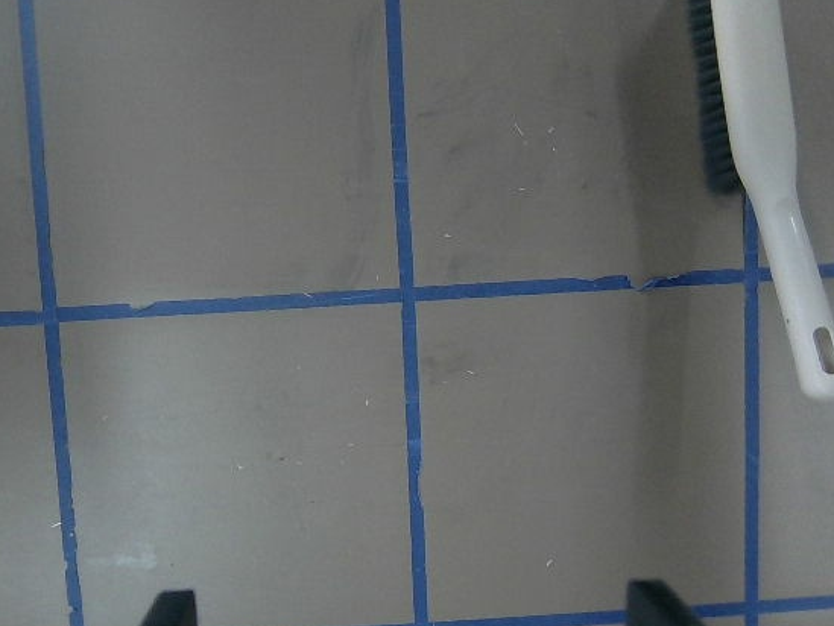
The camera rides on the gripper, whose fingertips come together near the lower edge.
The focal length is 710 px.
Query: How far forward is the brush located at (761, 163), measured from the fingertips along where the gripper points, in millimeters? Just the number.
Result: 283
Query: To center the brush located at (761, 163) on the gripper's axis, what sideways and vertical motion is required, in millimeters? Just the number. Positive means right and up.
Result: 232, 141
